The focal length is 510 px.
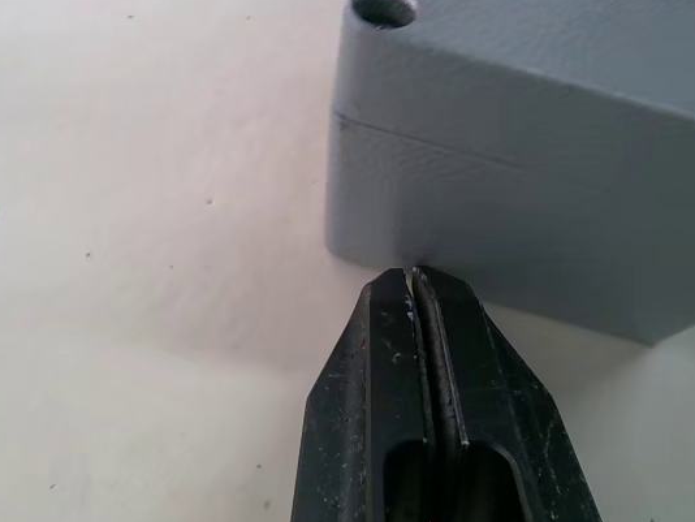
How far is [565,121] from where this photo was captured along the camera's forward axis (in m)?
0.060

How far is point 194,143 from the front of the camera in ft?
0.424

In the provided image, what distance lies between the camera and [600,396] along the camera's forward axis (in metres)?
0.104

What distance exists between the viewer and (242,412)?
0.327ft

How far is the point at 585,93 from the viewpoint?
0.185 feet

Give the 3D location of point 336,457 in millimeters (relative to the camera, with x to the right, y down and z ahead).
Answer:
(-1, 22, 58)

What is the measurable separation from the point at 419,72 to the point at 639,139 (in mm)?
28

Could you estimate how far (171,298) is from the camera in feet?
0.360

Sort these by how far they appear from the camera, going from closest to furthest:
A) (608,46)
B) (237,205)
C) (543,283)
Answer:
1. (608,46)
2. (543,283)
3. (237,205)

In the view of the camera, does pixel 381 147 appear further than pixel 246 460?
No

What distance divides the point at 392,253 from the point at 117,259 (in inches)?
2.41

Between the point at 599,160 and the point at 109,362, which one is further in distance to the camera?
the point at 109,362

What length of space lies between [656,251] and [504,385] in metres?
0.034

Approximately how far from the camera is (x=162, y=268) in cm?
11.3

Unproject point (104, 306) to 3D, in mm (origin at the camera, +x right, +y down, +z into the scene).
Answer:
(-51, 9, 108)

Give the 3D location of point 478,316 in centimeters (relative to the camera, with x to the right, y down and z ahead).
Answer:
(1.8, 0.8, 7.1)

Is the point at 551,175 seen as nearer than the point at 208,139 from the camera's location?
Yes

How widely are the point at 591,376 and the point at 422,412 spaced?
0.061 m

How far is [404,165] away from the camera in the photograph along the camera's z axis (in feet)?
0.233

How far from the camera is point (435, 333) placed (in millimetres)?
70

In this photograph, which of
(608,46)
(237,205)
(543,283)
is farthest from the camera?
(237,205)

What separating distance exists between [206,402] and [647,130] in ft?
0.283
